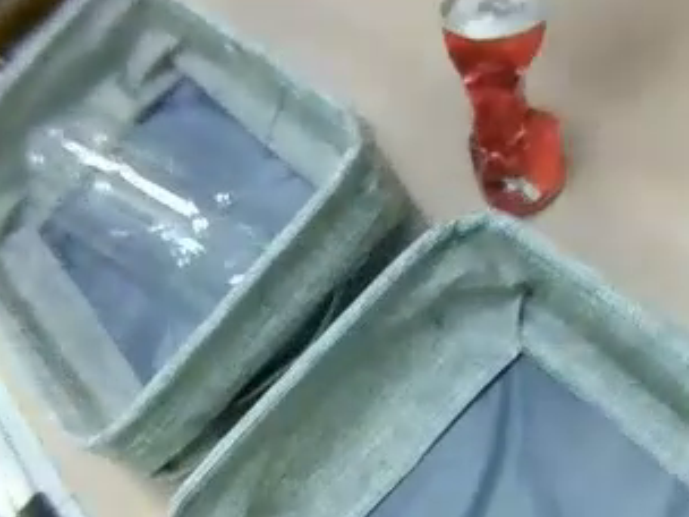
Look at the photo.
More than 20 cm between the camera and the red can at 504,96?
Yes
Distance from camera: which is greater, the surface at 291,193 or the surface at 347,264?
The surface at 291,193
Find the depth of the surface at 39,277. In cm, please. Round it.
56 cm
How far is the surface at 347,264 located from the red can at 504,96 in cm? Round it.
12 cm
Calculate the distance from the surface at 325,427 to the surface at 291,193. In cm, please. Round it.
16 cm
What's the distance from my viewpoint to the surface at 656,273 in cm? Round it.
41 cm
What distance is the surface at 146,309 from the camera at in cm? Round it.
52 cm
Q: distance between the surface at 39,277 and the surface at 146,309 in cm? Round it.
10 cm
